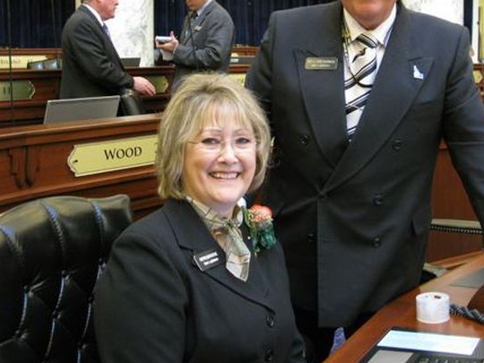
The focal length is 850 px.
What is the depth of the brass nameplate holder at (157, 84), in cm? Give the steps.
Opposite edges: (145, 78), (168, 78)
Real size ≈ 15.2 cm
Apparent size = 168 - 145 = 23 px
Depth = focal length * real size / apparent size = 850 * 15.2 / 23 = 561.7 cm
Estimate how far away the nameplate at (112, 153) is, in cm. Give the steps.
Opposite edges: (67, 161), (156, 150)
Real size ≈ 34.6 cm
Apparent size = sqrt((156 - 67)^2 + (161 - 150)^2) = 90 px
Depth = focal length * real size / apparent size = 850 * 34.6 / 90 = 326.8 cm
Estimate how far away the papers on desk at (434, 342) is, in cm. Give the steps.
Opposite edges: (382, 337), (476, 347)
Real size ≈ 17.4 cm
Apparent size = sqrt((476 - 382)^2 + (347 - 337)^2) = 95 px
Depth = focal length * real size / apparent size = 850 * 17.4 / 95 = 155.7 cm
